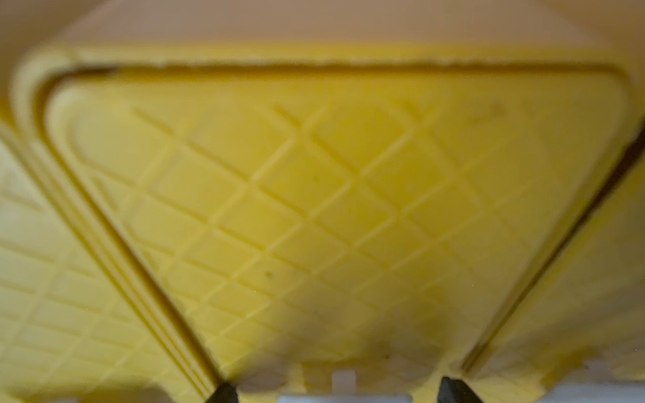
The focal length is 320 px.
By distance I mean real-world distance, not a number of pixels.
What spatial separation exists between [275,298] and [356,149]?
3.4 centimetres

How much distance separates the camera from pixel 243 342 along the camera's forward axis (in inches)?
2.91

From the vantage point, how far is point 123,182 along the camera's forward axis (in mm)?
47

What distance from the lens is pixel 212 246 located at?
54 mm

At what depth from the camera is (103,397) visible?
0.279 feet

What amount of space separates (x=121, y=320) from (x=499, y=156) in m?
0.073

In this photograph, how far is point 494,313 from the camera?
0.228 ft

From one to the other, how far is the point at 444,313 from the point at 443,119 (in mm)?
43

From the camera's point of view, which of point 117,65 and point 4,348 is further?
point 4,348

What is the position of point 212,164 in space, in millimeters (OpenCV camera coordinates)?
(-15, -5, 46)

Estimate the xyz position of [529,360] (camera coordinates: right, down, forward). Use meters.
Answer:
(0.057, 0.041, 0.084)

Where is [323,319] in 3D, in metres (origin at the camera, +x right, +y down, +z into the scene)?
(0.000, 0.024, 0.069)

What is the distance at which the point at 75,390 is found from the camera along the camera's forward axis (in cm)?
8.2

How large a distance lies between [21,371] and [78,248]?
46 millimetres

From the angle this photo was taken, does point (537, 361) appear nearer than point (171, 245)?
No

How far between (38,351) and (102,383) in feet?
0.057

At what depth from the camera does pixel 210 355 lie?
7.7cm

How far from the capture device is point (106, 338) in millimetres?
68

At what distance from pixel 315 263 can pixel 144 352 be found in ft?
0.151

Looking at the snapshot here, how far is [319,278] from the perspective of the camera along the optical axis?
0.197 feet
